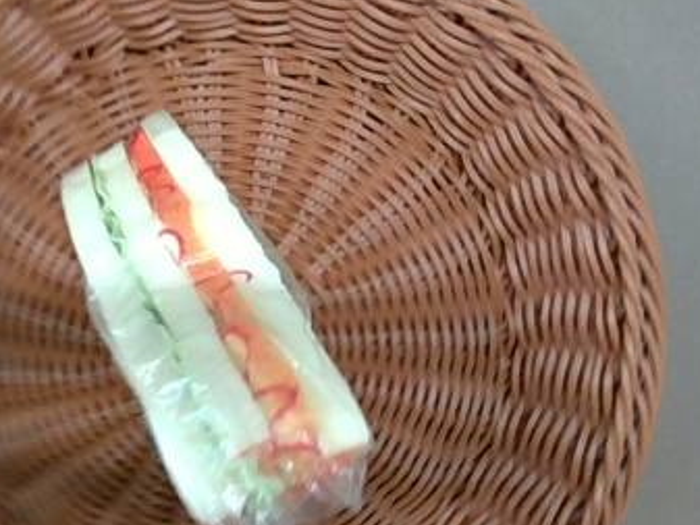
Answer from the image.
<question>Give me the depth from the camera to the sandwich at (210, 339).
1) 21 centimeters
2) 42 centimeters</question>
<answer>1</answer>
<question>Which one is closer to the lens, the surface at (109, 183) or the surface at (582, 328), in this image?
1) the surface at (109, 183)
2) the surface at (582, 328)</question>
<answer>1</answer>
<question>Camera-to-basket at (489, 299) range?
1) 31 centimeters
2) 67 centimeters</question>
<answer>1</answer>
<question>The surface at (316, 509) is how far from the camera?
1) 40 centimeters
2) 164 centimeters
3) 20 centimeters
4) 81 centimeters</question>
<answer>3</answer>
